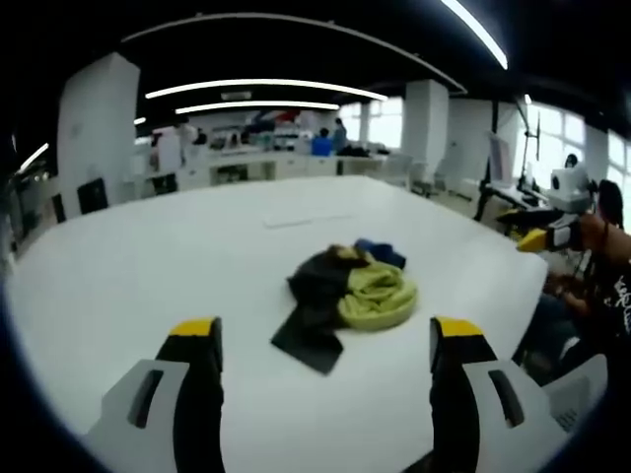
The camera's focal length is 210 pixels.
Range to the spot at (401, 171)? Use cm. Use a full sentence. Relative to the camera, the spot at (401, 171) sits at a depth of 260.1 cm.
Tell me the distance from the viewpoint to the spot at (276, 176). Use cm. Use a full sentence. The distance between the lens and the spot at (276, 176) is 231.0 cm.
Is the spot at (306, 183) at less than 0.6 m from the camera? no
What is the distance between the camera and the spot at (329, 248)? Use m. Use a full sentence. The spot at (329, 248) has a depth from the camera of 0.344 m.
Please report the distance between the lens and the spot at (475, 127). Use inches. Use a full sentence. Looking through the camera, the spot at (475, 127) is about 130.6 in away.
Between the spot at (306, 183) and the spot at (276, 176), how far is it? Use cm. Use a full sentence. The distance of the spot at (276, 176) from the spot at (306, 183) is about 139.2 cm.
